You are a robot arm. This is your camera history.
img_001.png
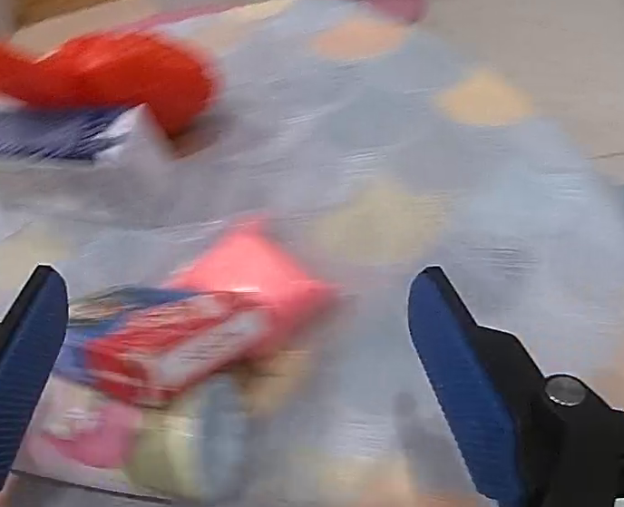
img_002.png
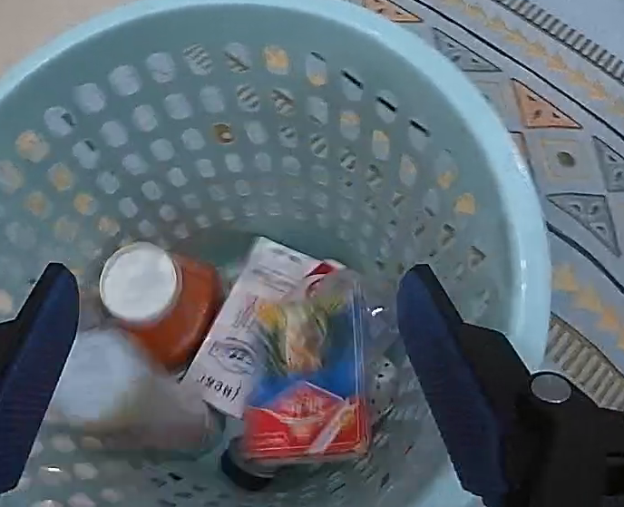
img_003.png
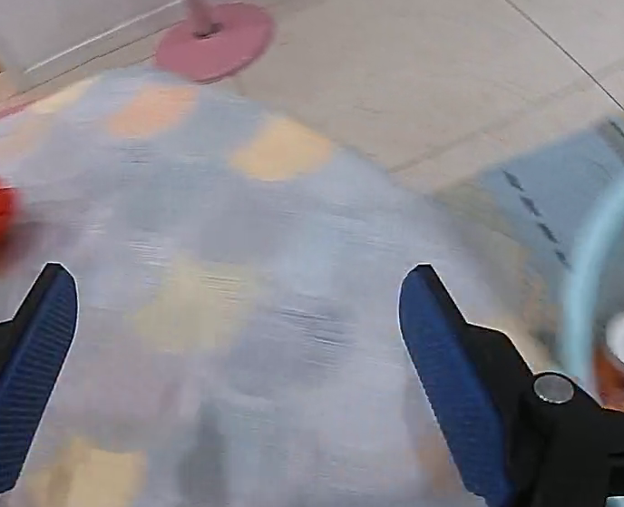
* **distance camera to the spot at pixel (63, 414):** 0.236 meters
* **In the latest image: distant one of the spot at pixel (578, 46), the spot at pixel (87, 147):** The spot at pixel (578, 46)
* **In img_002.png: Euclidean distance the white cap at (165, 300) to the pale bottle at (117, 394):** 0.089 meters
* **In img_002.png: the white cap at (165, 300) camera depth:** 0.327 meters
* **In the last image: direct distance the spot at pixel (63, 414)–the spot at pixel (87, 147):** 0.165 meters
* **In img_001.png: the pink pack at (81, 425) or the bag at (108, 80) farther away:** The bag
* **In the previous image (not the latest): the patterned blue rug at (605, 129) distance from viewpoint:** 0.476 meters
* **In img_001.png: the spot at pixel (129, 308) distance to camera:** 0.195 meters
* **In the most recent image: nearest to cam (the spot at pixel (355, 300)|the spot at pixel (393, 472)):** The spot at pixel (393, 472)
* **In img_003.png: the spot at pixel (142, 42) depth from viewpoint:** 1.663 meters
